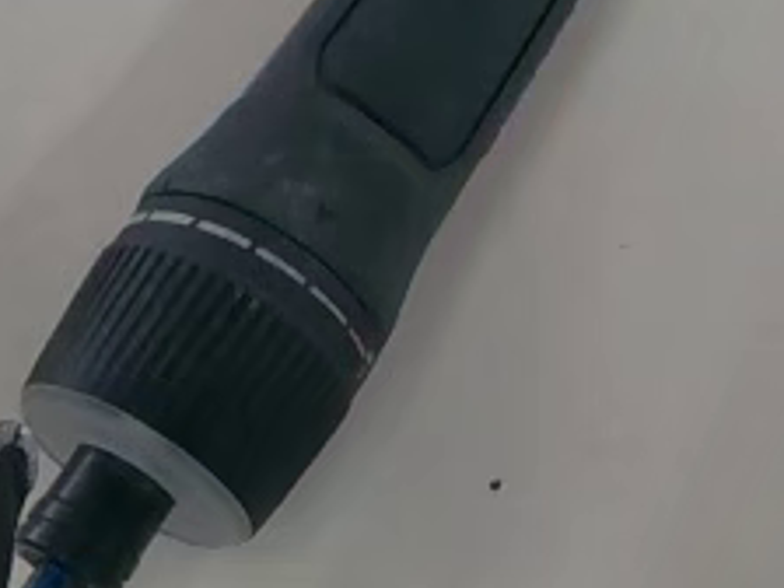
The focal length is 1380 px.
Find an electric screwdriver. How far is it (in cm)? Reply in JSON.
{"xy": [222, 337], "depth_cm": 16.2}
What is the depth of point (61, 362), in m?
0.164
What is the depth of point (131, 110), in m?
0.210
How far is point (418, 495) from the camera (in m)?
0.184
